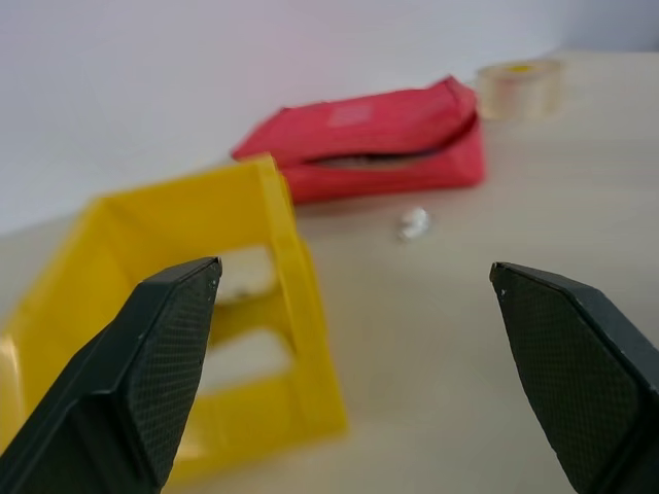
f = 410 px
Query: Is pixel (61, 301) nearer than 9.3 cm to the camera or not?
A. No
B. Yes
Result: A
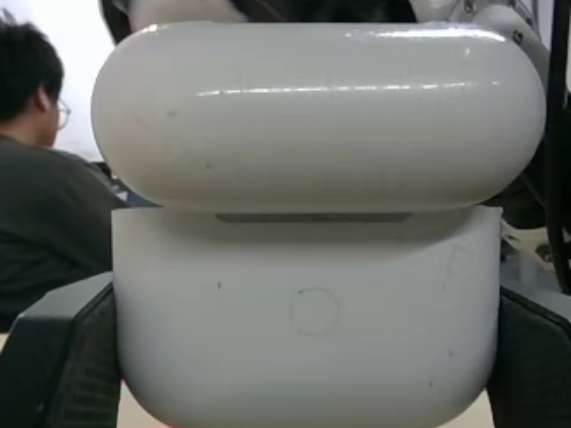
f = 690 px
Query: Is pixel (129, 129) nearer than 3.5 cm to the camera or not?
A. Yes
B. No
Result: B
